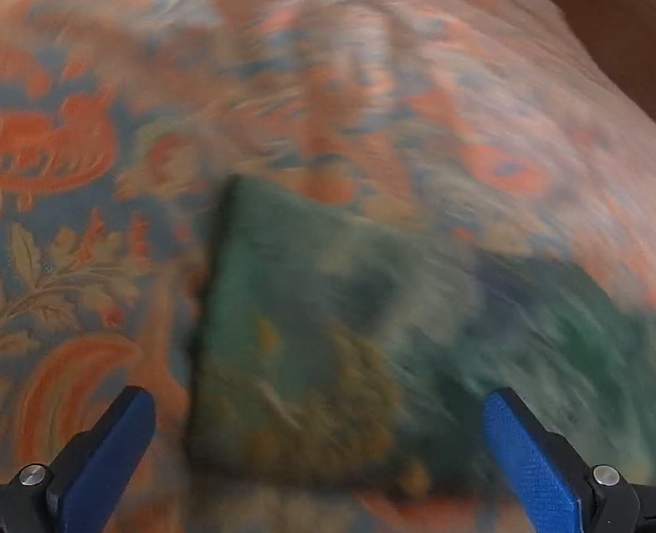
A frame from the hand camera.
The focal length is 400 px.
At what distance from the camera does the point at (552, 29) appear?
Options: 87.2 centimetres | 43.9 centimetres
87.2 centimetres
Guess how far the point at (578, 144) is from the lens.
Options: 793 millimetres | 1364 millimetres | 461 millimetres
461 millimetres
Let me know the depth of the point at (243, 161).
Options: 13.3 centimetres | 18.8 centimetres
18.8 centimetres
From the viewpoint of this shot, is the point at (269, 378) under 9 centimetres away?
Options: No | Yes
No
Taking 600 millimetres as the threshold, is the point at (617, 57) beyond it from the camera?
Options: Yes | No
Yes
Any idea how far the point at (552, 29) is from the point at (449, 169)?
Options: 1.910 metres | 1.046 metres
1.046 metres
